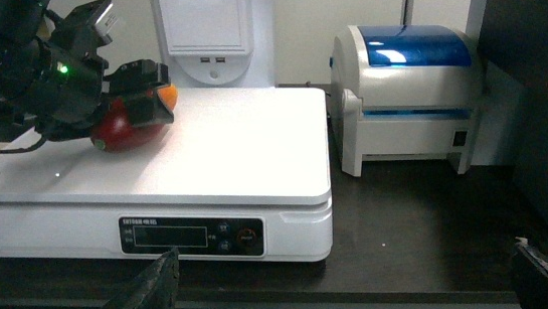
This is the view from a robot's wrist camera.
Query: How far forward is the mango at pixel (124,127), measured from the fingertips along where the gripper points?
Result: The mango at pixel (124,127) is 10.5 in ahead.
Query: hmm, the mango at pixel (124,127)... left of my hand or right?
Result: Easy: left.
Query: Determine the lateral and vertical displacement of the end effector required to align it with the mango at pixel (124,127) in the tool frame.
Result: The gripper should go 7.0 in to the left and 3.3 in down.
